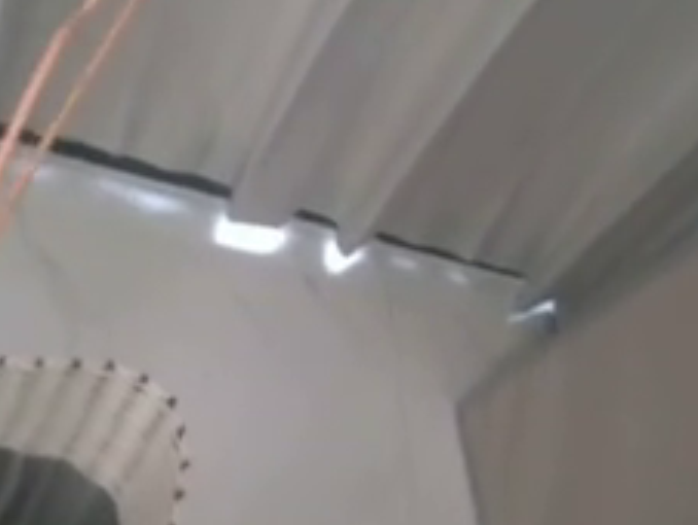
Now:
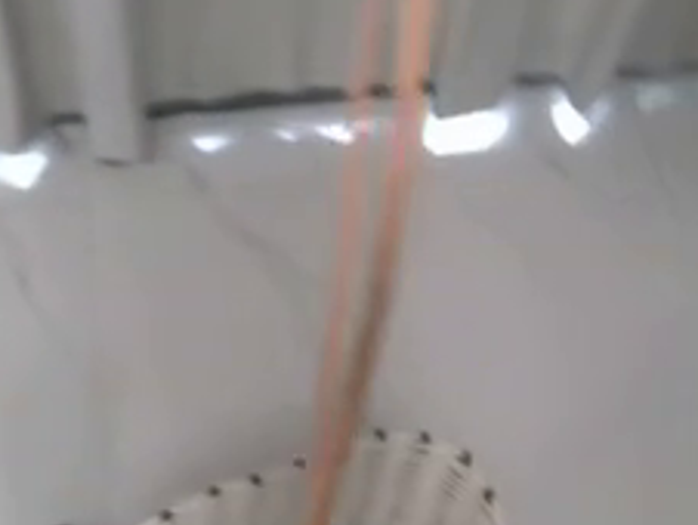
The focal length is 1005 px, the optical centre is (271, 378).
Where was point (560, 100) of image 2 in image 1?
[330, 239]
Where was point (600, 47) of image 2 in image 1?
[369, 205]
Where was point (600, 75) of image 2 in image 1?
[364, 228]
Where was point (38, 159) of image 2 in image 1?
out of view
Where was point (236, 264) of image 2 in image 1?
[24, 272]
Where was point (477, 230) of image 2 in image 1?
[234, 312]
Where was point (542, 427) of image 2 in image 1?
[243, 479]
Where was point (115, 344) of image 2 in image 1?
out of view
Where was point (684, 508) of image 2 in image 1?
out of view
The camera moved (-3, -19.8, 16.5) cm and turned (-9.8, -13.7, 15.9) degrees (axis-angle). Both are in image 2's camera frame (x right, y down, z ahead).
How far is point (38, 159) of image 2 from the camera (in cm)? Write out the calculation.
Match in image 1: out of view, so can't triangulate
Depth: about 134.8 cm
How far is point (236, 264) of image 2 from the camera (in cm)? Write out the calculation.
Match in image 1: (24, 272)
Lens distortion: small
Without the rotation = (24, 272) rotated by (9.8, 13.7, -15.9) degrees = (220, 141)
Parallax in y = 141 - 264 = -123 px
Pixels from centre = 141 - 378 = -237 px
Depth = (focal length * move down - pixels from centre * move ahead) / parallax = (1005 * (-19.8) - (-237) * 16.5) / (-123) = (-19899 - (-3910.5)) / (-123) = -15988.5 / (-123) = 130.0 cm
